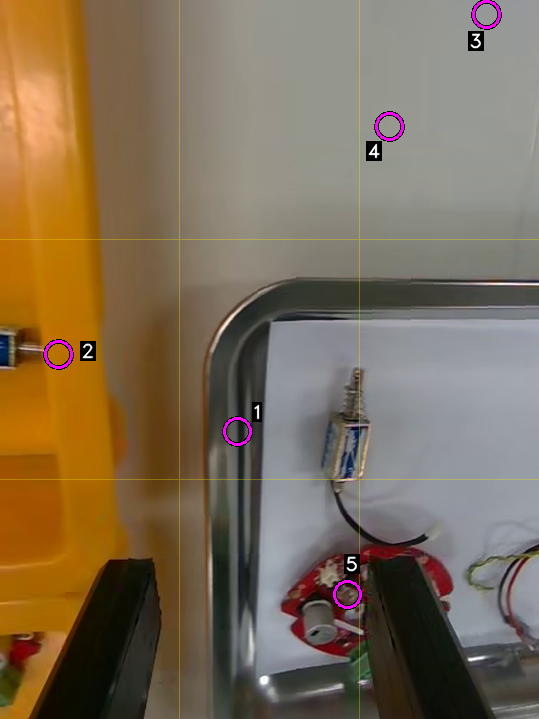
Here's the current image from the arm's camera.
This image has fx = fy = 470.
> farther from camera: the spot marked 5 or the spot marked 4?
the spot marked 5
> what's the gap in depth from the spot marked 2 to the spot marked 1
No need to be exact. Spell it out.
seven centimetres
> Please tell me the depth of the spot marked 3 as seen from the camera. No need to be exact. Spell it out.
nineteen centimetres
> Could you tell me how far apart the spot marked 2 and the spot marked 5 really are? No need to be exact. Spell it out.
twenty centimetres
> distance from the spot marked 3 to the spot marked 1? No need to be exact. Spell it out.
twenty centimetres
